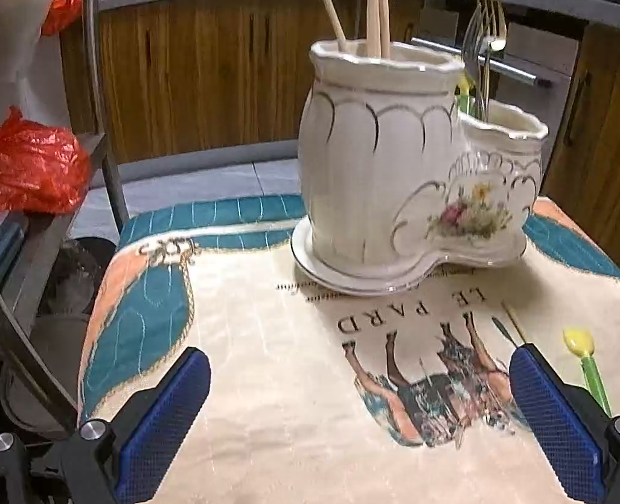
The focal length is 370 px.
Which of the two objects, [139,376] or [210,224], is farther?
[210,224]

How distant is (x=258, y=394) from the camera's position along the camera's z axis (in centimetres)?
18.4

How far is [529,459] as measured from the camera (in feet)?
0.474

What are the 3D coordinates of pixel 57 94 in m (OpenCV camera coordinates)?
(-0.988, -0.582, 1.081)

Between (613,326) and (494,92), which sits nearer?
(613,326)

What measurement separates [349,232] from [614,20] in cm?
58.9

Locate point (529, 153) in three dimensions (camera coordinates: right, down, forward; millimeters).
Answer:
(136, -63, 198)

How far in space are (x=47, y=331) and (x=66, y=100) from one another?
108.1 centimetres

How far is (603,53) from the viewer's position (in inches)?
16.31

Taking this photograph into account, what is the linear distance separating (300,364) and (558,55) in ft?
2.325

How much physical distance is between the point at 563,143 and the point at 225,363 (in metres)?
0.690

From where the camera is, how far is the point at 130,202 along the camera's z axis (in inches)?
52.89

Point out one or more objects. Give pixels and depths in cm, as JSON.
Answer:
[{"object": "green-handled spoon", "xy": [588, 360], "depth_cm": 18.6}, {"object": "holder", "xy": [398, 167], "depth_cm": 17.5}, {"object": "thin stick", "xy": [516, 324], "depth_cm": 22.3}, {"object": "cloth", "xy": [302, 487], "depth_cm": 14.4}]

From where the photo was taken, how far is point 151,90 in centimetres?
126.9

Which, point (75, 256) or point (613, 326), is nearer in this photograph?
point (613, 326)

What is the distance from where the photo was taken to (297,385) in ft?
0.624

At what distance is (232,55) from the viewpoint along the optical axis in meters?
1.286

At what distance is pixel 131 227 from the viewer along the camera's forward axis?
29.1cm
